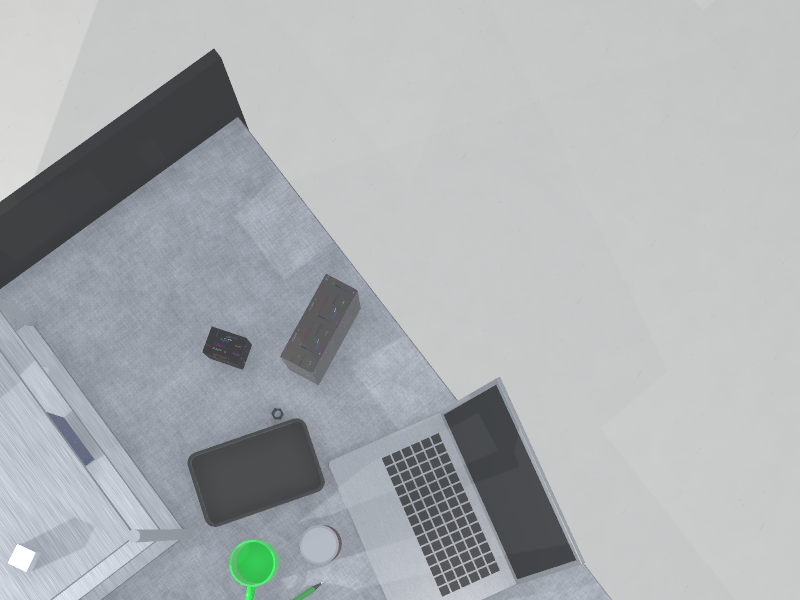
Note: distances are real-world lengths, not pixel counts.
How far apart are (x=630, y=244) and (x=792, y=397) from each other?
0.502 meters

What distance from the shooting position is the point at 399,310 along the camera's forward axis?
3039mm

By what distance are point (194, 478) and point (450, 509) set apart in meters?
0.456

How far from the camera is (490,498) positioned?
2320 millimetres

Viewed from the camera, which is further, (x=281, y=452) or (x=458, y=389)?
(x=458, y=389)

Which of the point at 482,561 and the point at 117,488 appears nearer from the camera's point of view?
the point at 117,488

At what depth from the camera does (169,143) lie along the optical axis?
93.21 inches

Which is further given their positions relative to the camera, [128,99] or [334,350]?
[128,99]

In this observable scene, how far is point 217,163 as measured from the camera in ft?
8.100

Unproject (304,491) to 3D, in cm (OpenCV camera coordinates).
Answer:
(-17.0, 34.1, 236.4)

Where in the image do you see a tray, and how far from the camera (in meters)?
(255, 472), 2.370 meters

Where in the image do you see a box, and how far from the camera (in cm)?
(227, 348), 232.1 cm

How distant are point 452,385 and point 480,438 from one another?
0.716 m

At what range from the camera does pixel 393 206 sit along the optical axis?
3.081 meters

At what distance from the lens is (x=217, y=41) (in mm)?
3149

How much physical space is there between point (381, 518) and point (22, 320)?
72.2cm

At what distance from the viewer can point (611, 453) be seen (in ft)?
9.790

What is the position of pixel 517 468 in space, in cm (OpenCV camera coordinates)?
(19.7, 28.3, 223.1)

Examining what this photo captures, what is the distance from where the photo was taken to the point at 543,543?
87.73 inches
